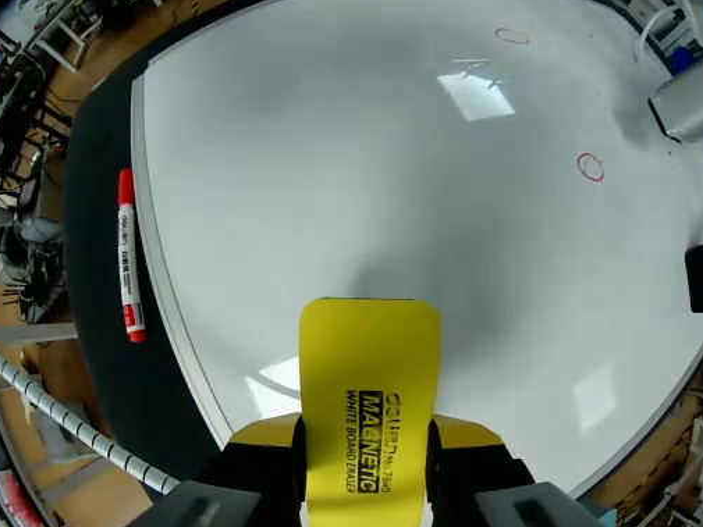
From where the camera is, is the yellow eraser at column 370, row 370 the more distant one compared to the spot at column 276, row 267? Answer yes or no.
no
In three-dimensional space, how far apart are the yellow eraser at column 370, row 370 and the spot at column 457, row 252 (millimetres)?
112
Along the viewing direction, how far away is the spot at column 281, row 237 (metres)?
0.179
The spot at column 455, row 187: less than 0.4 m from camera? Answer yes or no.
yes
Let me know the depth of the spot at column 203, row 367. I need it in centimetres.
16.9
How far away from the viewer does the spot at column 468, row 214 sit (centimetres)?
17.6
